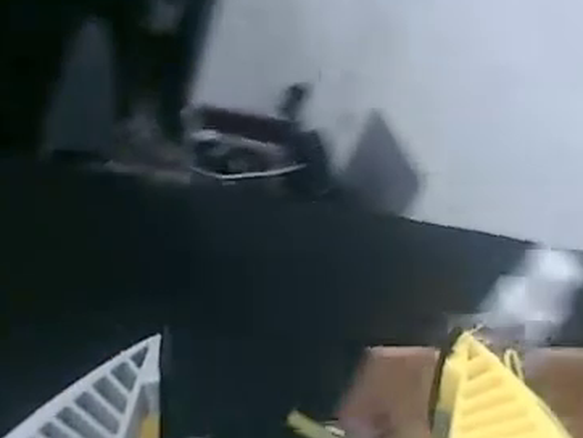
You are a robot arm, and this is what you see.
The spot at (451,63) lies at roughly 52.3 inches from the camera.
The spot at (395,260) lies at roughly 19.5 inches from the camera.
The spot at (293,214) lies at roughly 19.3 inches from the camera.
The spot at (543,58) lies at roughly 44.1 inches from the camera.
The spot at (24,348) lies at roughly 12.8 inches from the camera.
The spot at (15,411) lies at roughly 11.8 inches from the camera.
